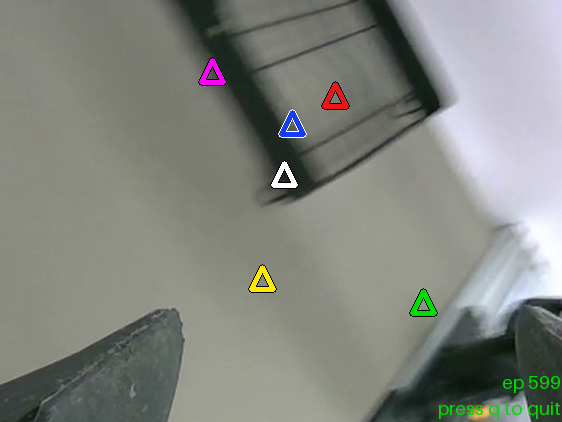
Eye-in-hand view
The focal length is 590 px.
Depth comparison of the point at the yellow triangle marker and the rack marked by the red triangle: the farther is the rack marked by the red triangle.
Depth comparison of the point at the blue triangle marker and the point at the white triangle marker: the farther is the point at the blue triangle marker.
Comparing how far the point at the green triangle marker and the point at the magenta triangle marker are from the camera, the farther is the point at the green triangle marker.
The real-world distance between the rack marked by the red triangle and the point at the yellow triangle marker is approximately 25.2 cm.
